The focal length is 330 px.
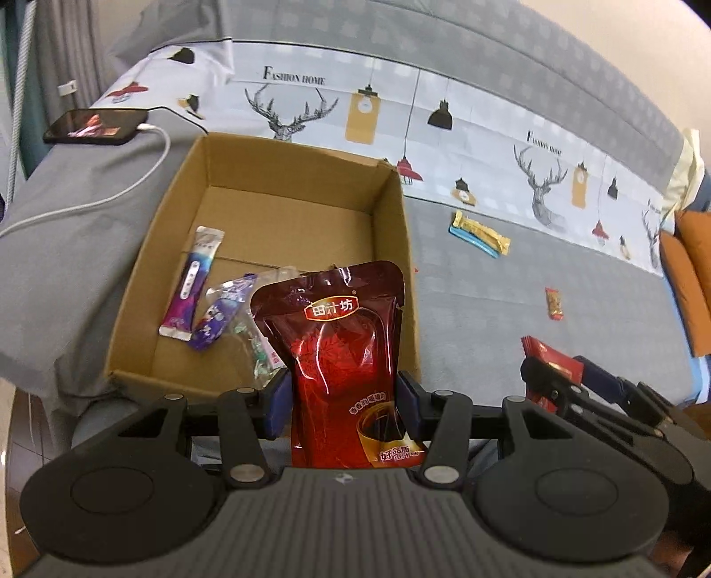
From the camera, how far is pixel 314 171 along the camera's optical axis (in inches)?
17.77

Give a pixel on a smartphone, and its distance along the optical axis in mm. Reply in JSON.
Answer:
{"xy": [95, 126], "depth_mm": 295}

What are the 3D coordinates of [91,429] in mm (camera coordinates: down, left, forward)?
(139, 267, 248)

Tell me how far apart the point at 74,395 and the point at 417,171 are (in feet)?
2.24

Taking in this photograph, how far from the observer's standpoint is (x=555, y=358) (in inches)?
8.11

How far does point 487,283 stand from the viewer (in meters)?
0.54

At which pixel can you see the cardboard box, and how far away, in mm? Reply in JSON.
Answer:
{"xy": [395, 231], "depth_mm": 407}

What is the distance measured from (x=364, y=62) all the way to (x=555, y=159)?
53.1 cm

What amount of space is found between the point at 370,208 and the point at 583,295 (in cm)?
51.3

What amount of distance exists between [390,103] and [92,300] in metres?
0.64

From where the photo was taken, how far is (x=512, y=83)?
1.874ft

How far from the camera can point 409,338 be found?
32.1cm

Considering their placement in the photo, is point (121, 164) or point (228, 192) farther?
point (228, 192)

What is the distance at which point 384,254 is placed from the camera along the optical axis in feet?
1.42

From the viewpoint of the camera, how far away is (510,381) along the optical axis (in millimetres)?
451

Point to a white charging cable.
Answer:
(133,182)

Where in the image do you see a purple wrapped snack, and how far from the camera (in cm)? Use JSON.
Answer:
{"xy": [220, 318], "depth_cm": 35.5}

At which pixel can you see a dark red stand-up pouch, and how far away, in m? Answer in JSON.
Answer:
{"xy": [344, 351], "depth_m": 0.147}

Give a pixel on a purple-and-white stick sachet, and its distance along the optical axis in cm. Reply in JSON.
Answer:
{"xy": [191, 285], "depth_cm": 37.2}

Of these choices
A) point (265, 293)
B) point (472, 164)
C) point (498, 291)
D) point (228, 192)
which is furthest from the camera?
point (472, 164)

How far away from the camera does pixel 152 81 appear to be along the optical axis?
38.0cm

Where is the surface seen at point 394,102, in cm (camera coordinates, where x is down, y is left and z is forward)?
(-40.6, -9.9, 60.1)

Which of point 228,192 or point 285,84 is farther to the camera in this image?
point 285,84
